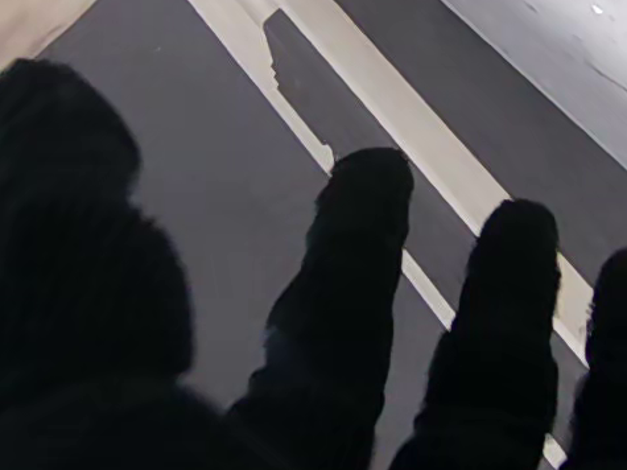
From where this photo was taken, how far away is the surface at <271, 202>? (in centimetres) Maybe 52.9cm.
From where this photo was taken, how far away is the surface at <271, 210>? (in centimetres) Maybe 52.9cm.
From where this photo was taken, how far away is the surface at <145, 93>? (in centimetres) Maybe 57.1cm.
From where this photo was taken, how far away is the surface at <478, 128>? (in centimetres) Maybe 49.0cm.
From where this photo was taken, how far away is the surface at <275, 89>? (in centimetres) Maybe 54.0cm.
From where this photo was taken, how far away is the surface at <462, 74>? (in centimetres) Maybe 48.3cm.
